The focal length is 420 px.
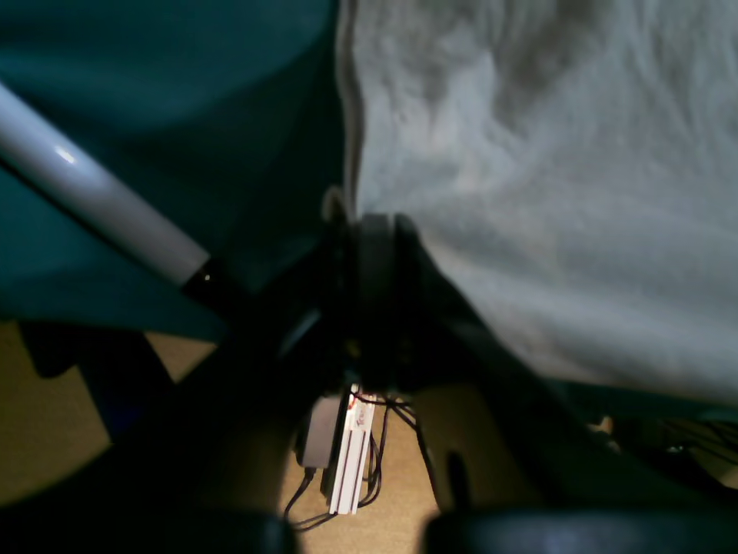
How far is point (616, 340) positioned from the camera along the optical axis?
0.159 metres

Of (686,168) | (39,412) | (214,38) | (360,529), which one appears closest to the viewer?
(214,38)

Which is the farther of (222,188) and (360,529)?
(360,529)

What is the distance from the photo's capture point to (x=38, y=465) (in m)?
0.799

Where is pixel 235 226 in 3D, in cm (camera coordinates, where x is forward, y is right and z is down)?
(14.9, -4.7, -1.8)

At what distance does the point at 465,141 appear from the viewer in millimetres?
151

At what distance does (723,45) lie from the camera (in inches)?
7.05

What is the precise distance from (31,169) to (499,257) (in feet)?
0.503

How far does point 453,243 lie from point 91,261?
0.117 meters

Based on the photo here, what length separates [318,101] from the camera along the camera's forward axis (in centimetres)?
15.3

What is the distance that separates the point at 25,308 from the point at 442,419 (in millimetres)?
116

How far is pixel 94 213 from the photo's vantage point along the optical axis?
12.9 cm

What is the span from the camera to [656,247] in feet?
0.548

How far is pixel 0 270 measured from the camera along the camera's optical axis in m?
0.118

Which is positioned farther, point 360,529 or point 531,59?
point 360,529

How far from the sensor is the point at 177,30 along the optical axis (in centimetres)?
14.2

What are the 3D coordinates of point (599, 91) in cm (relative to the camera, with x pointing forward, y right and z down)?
(16.5, 9.1, -7.3)

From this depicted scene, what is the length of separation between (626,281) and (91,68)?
0.682 feet

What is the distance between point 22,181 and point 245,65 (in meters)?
0.080

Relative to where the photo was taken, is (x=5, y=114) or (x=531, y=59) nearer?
(x=5, y=114)

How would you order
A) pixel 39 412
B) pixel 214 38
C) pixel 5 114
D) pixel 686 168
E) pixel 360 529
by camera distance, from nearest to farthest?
pixel 5 114 → pixel 214 38 → pixel 686 168 → pixel 39 412 → pixel 360 529

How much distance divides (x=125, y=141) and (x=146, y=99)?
0.053 ft

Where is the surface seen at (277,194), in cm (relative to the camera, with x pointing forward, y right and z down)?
(15.2, -3.3, -3.0)
